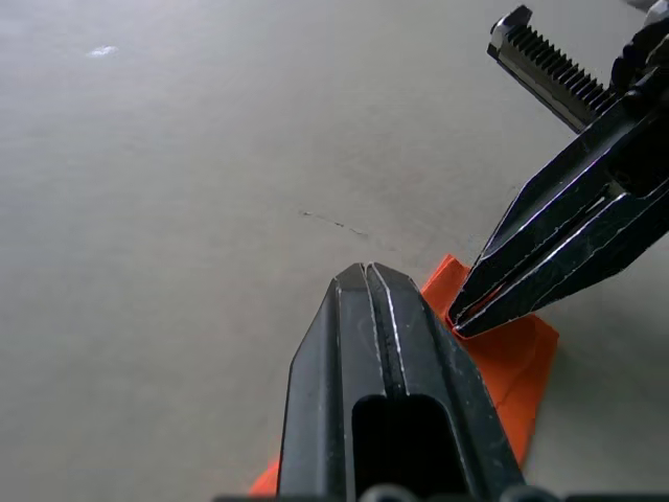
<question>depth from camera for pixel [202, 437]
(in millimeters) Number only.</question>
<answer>80</answer>
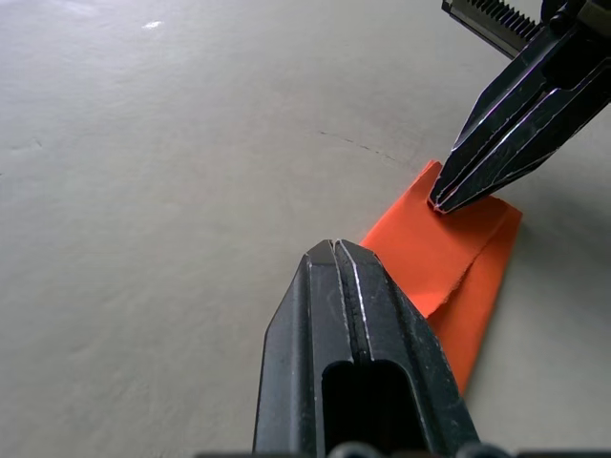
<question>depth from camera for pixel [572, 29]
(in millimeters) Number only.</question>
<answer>117</answer>
